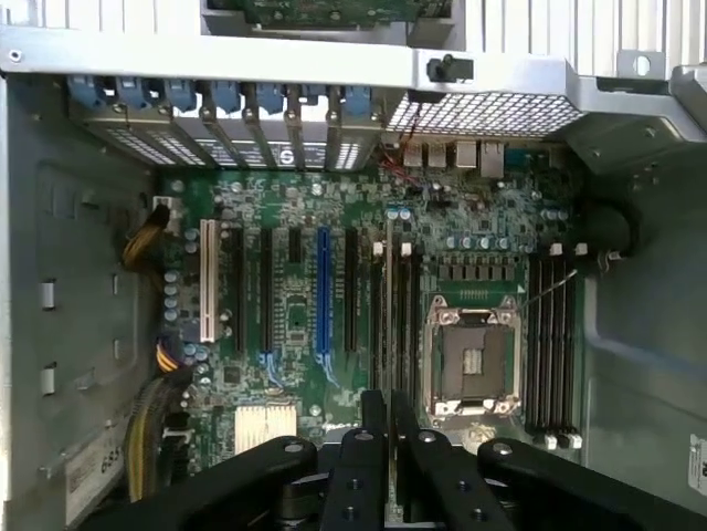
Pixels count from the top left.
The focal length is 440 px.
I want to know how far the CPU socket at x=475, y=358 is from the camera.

0.33 m

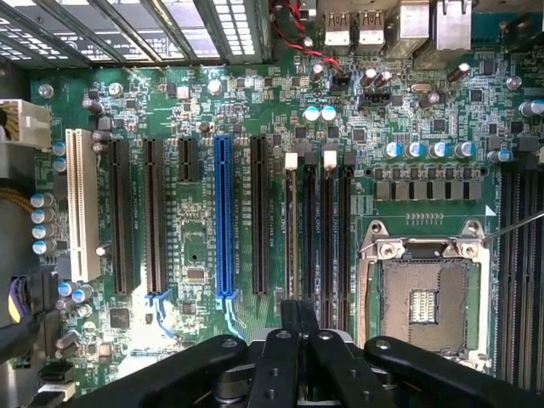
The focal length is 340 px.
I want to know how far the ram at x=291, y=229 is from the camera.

0.19 m

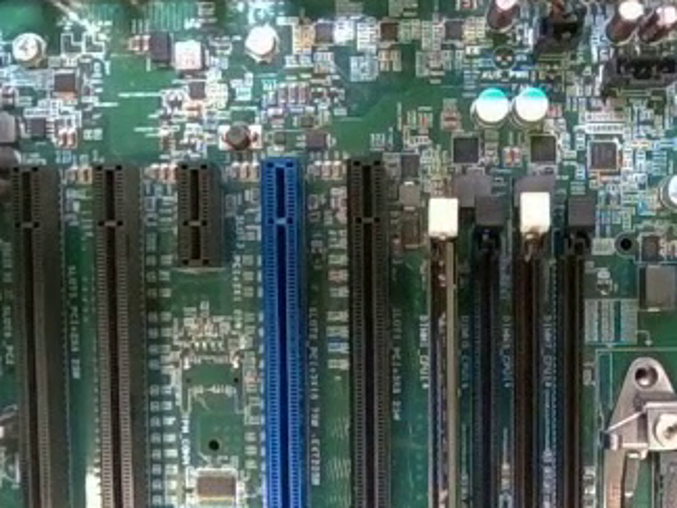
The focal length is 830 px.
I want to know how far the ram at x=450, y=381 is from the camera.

0.20 m

